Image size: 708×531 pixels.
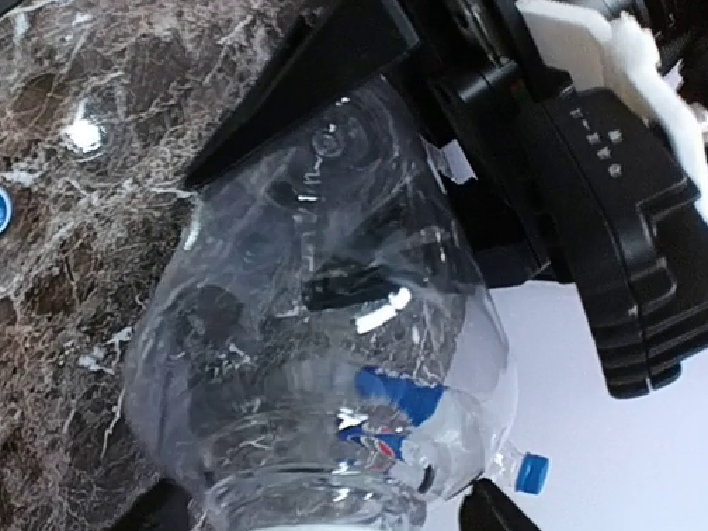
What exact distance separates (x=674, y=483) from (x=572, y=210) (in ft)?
2.223

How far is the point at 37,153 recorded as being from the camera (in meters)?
0.233

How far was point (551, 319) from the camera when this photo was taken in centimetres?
76.9

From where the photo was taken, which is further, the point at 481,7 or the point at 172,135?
the point at 172,135

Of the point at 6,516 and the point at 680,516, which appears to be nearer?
the point at 6,516

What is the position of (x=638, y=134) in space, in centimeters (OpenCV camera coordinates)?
(4.4, -2.0, 6.4)

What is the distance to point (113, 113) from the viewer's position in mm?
272

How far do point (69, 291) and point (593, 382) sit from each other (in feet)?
2.287

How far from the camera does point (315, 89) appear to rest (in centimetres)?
11.0

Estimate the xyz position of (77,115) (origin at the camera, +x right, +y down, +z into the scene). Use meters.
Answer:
(-0.168, -0.092, 0.252)

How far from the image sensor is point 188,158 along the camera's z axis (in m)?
0.325

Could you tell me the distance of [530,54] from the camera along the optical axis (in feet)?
0.358

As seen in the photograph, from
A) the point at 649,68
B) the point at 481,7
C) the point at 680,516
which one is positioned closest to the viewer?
the point at 649,68

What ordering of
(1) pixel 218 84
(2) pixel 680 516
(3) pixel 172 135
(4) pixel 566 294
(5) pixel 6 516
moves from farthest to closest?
(4) pixel 566 294 → (2) pixel 680 516 → (1) pixel 218 84 → (3) pixel 172 135 → (5) pixel 6 516

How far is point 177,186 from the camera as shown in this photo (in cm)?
31.9

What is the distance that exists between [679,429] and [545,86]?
0.670 metres

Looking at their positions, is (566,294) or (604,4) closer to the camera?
(604,4)

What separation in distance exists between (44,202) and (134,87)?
0.324ft

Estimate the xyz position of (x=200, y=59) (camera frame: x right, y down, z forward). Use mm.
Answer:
(-113, -153, 323)

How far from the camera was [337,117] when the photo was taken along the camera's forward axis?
0.386ft

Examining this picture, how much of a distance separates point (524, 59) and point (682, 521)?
2.171ft

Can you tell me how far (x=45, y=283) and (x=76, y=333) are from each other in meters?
0.039

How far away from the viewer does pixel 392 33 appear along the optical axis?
0.102 meters
